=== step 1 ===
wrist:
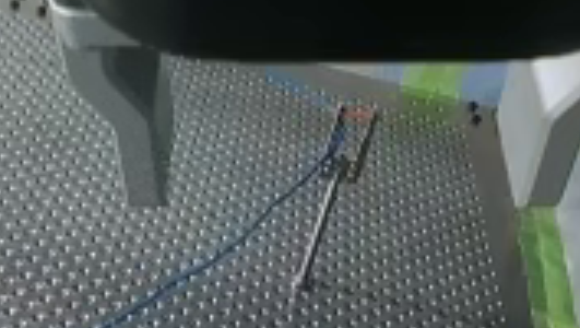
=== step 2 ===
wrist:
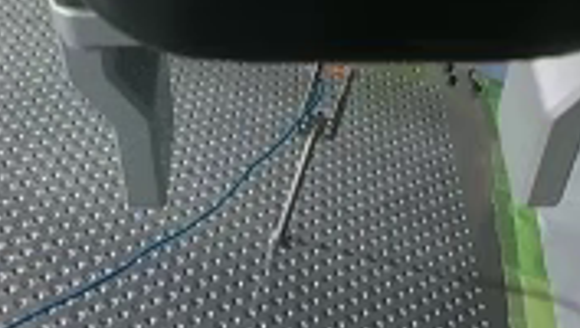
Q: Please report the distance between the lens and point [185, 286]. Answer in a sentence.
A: I'd say 74.1 centimetres.
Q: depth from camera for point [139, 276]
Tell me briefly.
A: 73.6 centimetres.
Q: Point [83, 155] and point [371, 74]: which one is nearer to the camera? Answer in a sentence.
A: Point [83, 155] is the nearer one.
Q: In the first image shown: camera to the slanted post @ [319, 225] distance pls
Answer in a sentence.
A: Its depth is about 77.7 centimetres.
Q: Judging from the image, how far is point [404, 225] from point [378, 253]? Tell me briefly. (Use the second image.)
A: Straight line: 5.6 centimetres.
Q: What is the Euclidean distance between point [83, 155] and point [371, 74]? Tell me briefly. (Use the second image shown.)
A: 38.5 centimetres or so.
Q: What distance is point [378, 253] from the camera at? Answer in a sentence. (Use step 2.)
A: I'd estimate 83.8 centimetres.
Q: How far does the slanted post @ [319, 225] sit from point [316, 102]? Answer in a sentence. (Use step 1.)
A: I'd say 31.0 centimetres.
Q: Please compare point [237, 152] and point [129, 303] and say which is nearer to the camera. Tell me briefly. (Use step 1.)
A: Point [129, 303], by the look of it.
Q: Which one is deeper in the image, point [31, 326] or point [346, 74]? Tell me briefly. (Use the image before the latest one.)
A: Point [346, 74].
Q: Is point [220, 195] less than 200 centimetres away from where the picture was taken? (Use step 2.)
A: Yes
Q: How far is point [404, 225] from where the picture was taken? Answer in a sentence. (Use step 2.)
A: The depth is 88.1 centimetres.
